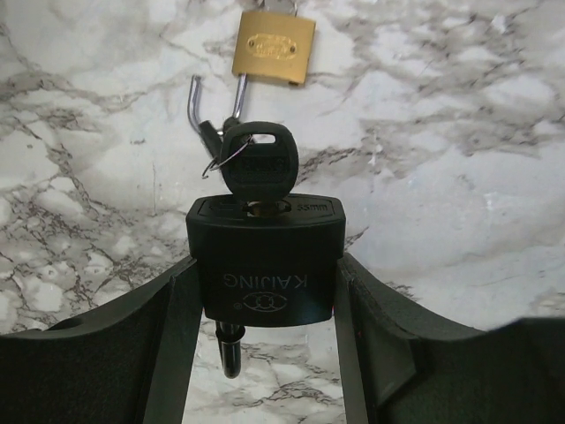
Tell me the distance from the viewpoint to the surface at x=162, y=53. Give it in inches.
9.2 in
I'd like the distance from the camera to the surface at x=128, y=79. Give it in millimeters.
236 mm
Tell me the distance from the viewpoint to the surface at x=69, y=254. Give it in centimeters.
24.2 cm
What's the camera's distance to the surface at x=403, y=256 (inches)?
9.0 in
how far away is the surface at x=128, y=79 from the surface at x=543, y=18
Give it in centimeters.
27.4 cm
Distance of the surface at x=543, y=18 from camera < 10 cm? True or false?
False
